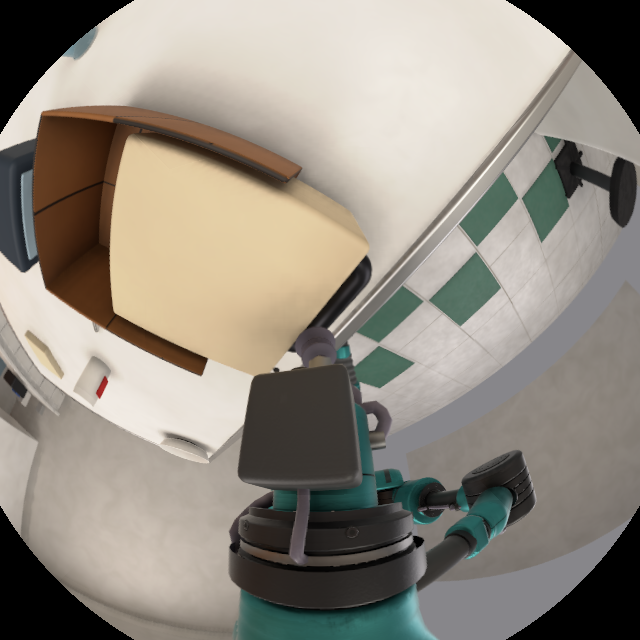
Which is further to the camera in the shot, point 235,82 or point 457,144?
point 457,144

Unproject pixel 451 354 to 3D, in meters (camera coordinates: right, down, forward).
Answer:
(1.108, 0.291, 1.640)

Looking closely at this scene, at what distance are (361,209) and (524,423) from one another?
13.418 ft

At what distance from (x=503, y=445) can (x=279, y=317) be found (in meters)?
4.175

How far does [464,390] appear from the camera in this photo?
211.9cm

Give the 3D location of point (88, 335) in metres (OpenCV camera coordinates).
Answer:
(-0.400, 0.027, 0.235)

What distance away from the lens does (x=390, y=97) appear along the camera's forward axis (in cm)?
9.0

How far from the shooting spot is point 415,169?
125 mm

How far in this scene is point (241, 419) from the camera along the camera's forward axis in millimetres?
390

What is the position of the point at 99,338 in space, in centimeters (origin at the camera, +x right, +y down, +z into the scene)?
(-36.5, 3.1, 23.9)

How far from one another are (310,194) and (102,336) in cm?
38.0

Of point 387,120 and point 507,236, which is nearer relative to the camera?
point 387,120

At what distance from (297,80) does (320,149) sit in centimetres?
5.6

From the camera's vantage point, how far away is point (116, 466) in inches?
52.47

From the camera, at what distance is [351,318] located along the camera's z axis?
214 millimetres

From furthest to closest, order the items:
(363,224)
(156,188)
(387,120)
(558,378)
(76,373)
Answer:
(558,378) > (76,373) > (363,224) > (387,120) > (156,188)

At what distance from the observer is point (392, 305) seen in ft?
4.196

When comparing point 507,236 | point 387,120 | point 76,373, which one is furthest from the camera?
point 507,236

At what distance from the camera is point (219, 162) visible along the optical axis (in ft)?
0.221

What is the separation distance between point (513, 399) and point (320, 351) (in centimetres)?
416.4

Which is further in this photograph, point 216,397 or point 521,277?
point 521,277

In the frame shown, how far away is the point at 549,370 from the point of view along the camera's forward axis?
2085mm

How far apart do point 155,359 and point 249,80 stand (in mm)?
349
